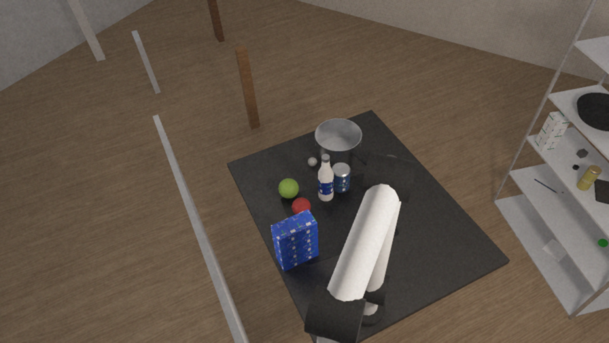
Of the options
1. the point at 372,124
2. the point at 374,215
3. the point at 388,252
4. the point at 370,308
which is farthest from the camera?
the point at 372,124

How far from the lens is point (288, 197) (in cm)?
165.9

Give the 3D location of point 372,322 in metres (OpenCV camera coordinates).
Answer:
(0.217, 0.478, 1.315)

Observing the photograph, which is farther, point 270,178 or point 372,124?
point 372,124

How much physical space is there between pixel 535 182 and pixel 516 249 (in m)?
0.407

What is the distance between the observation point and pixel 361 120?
6.502 feet

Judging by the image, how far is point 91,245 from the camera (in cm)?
256.8

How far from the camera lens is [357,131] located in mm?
1808

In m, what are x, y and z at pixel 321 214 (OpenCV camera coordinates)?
(0.068, 0.170, 1.631)

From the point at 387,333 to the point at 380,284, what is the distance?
1.103m

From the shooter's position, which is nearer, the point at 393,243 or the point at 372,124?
the point at 393,243

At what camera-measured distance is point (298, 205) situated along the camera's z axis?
1.586m

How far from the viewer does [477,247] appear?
59.45 inches

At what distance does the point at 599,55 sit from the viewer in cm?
171.5

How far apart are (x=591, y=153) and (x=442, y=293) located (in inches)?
52.46

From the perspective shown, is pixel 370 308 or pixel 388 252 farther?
pixel 370 308

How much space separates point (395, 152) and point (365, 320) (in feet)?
2.588

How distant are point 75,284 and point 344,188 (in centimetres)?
175.9

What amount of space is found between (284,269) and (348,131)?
2.331ft

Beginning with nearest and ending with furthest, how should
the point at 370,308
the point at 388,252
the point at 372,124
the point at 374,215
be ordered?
the point at 374,215 → the point at 388,252 → the point at 370,308 → the point at 372,124

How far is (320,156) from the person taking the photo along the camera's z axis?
1.783 m

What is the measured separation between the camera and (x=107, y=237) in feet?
8.527

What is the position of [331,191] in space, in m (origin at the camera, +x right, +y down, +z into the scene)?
(0.106, 0.079, 1.640)
